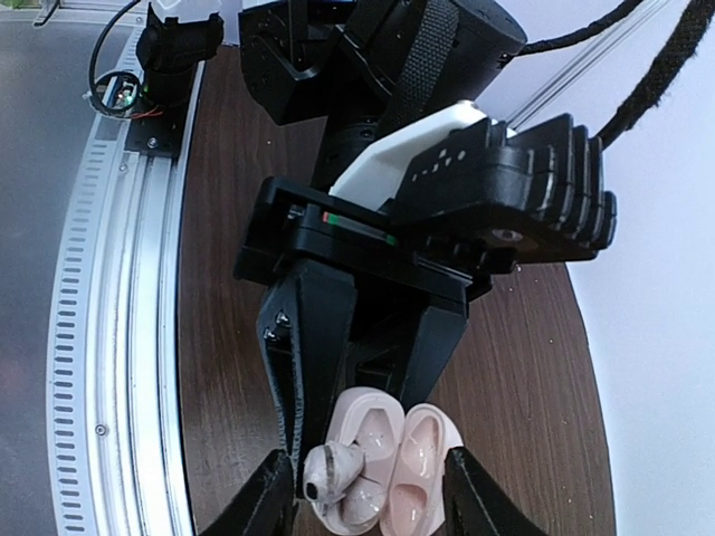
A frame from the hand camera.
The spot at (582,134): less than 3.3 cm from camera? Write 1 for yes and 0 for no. 0
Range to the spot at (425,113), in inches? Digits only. 5.8
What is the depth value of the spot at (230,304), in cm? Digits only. 36.6
